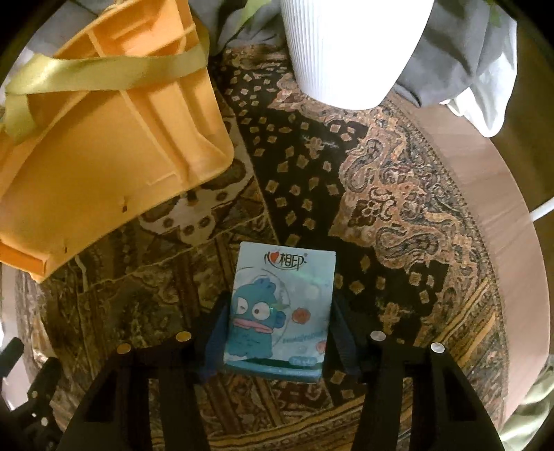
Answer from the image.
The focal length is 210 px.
Input: If you stretched a string from the spot at pixel (255, 213) straight to the spot at pixel (394, 326), how long would it be? (Unit: centimeters) Return JSON.
Output: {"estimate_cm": 12.4}
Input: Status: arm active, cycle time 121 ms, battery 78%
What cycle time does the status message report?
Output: The reported cycle time is 121 ms.
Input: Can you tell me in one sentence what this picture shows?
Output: A black gripper is positioned around a small pale blue packet with a cartoon character on it, lying on a dark brown patterned surface near an orange container and a white one.
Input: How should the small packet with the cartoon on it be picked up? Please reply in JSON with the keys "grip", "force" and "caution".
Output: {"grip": "close the fingers on its two long sides", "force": "gentle", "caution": "avoid squeezing hard, as the wrapper could crumple or tear"}
Input: Based on this photo, what's the distance between the spot at pixel (206, 237) and the pale blue tissue pack at pixel (281, 309)? (Unit: centimeters) Return JSON.
Output: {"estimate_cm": 7.7}
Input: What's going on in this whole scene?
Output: A gripper's dark fingers reach over a surface decorated with ornate brown and tan patterns, with a pale blue cartoon packet between them. An orange container with a yellowish strap sits at the upper left, and a white container stands at the top. Grey fabric is bunched up behind them.
